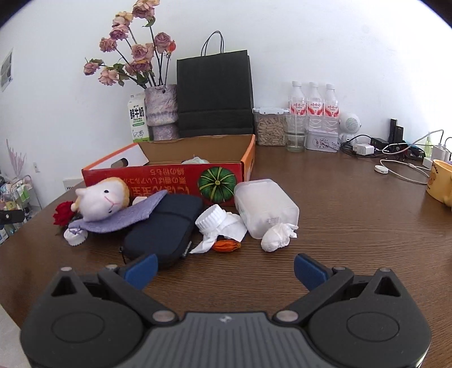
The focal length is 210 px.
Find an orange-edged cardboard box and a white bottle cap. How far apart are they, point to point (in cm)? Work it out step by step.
Orange-edged cardboard box: pixel (149, 168), depth: about 31.8 cm
White bottle cap: pixel (211, 219), depth: about 25.0 cm
Difference in the image plane: about 12.9 cm
Depth difference = 31.8 - 25.0 = 6.8 cm
Distance = sqrt(difference in the image plane^2 + depth difference^2) = sqrt(12.9^2 + 6.8^2) = 14.6 cm
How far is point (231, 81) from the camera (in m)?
0.589
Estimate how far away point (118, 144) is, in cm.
89.7
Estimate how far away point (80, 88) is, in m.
0.783
